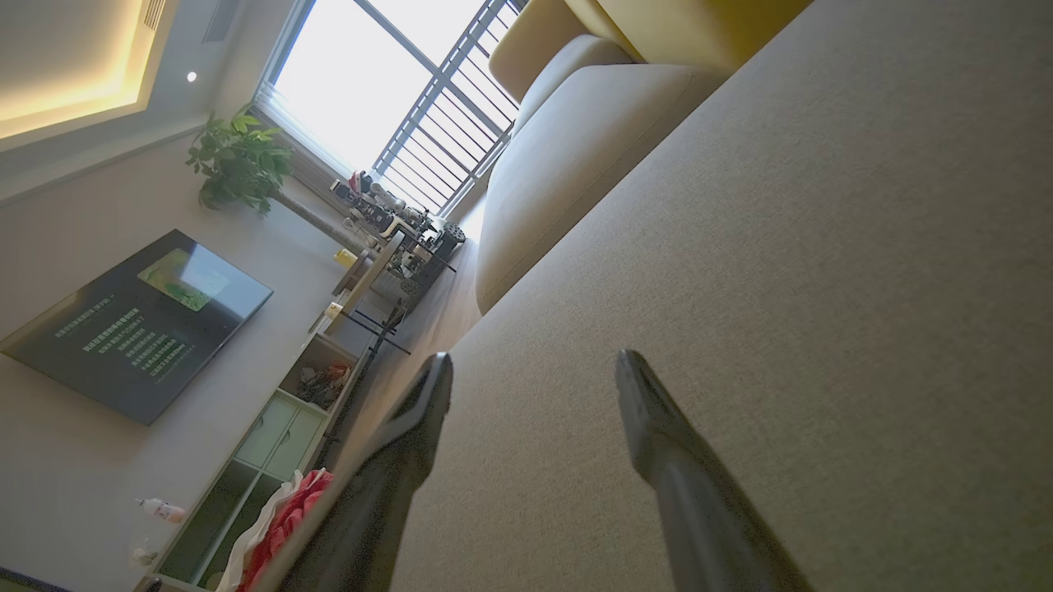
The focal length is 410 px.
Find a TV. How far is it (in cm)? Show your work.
Position in the image: (132, 328)
Endpoints: (92, 281), (196, 376)
Apparent span = sqrt((196 - 92)^2 + (376 - 281)^2) = 141 px
Actual span: about 78.1 cm
Depth = focal length * actual span / apparent span = 410 * 78.1 / 141 = 227.1 cm
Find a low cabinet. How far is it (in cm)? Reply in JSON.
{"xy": [271, 444], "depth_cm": 207.9}
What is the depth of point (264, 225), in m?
3.286
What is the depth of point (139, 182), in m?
2.766
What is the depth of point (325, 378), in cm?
269.9
